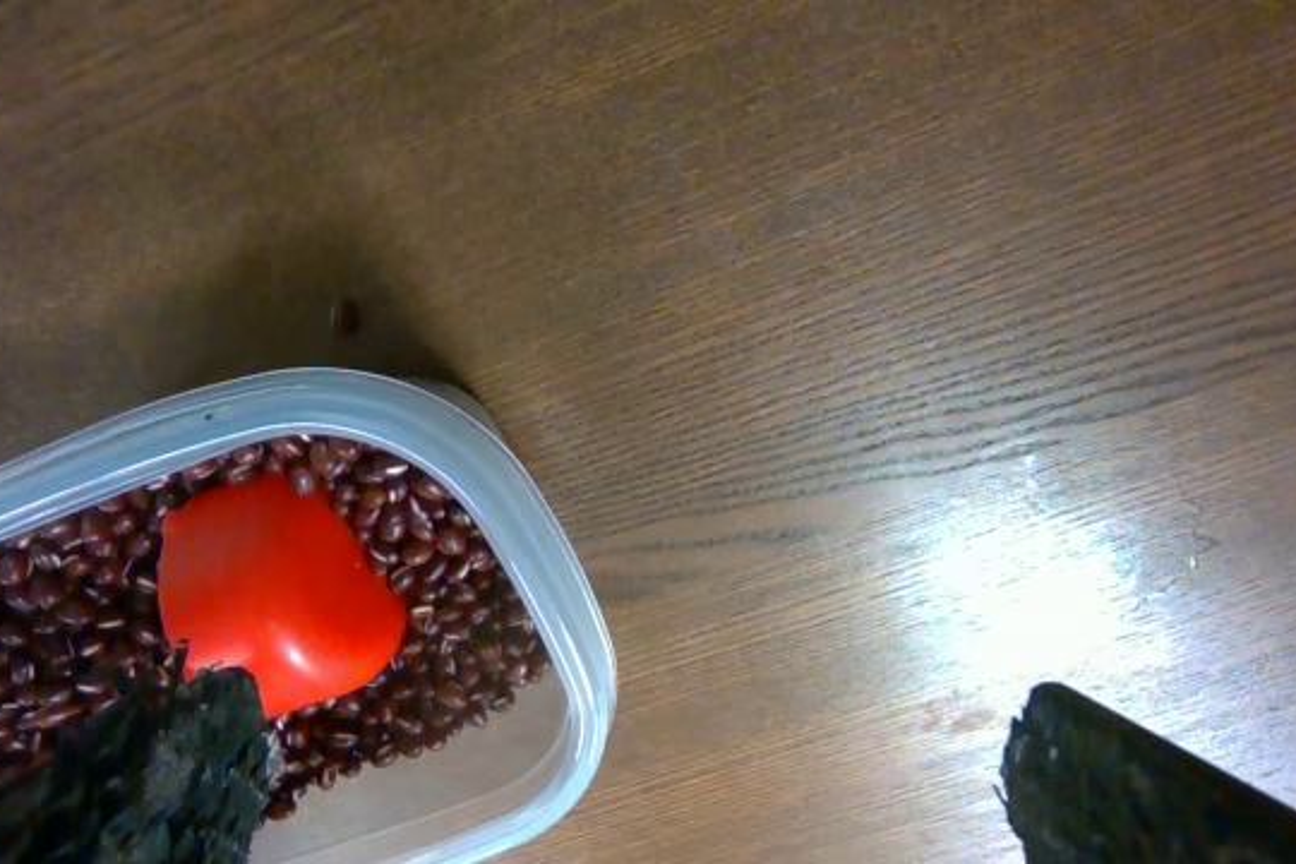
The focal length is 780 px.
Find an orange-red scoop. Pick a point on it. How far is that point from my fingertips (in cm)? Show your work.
Where the fingertips would meet: pixel (646, 716), depth ≈ 9.5 cm
Orange-red scoop: pixel (279, 603), depth ≈ 16.9 cm
Ahead = object depth - fingertip depth = 16.9 - 9.5 = 7.4 cm
Right of the fingertips ≈ -8.0 cm
Down from the fingertips ≈ 0.3 cm
Straight-line distance = √(ahead² + right² + down²) = √(7.4² + (-8.0)² + 0.3²) = 10.9 cm
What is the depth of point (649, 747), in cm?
26.0
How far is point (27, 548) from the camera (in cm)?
16.7
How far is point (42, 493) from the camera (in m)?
0.144
